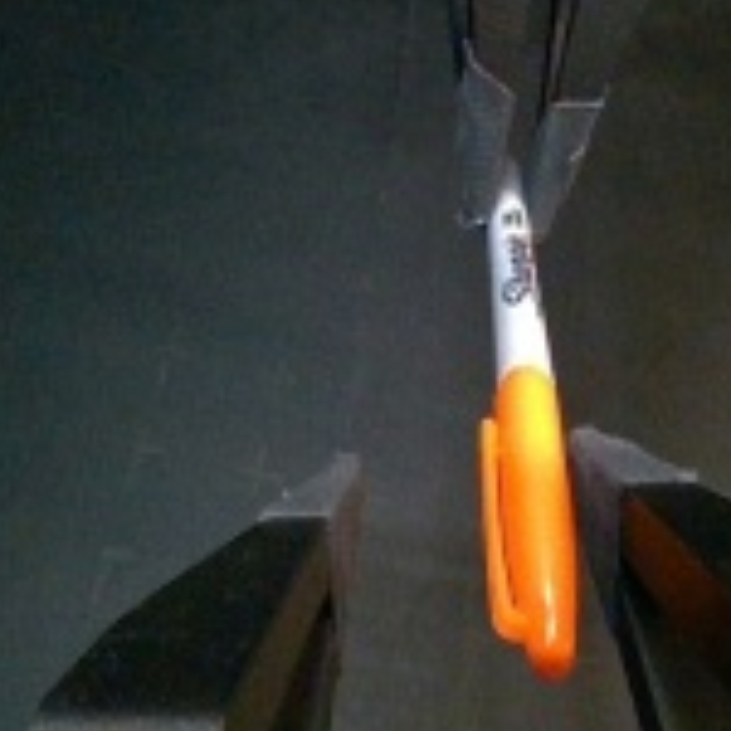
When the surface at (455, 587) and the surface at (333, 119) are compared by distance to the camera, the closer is the surface at (455, 587).
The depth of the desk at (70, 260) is 39.5 centimetres.
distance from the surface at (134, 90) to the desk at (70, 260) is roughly 10.5 centimetres
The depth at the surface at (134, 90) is 46.0 centimetres.
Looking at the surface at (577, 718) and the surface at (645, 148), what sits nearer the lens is the surface at (577, 718).
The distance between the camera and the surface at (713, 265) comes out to 41.7 centimetres.
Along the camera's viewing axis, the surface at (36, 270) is 39.1 centimetres out.
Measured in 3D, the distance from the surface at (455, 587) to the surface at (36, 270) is 23.5 centimetres.
